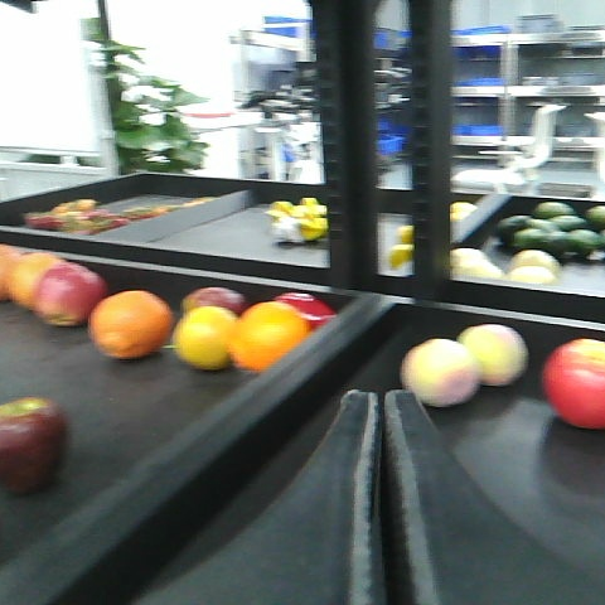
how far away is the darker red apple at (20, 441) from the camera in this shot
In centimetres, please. Around 54.4 centimetres.
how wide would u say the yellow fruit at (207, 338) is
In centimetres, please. Around 6.9 centimetres.
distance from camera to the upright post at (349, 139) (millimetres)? Around 864 millimetres.
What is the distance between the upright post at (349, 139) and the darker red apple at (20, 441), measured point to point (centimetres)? Around 53.6 centimetres.
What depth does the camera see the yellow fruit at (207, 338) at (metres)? Around 0.777 metres.
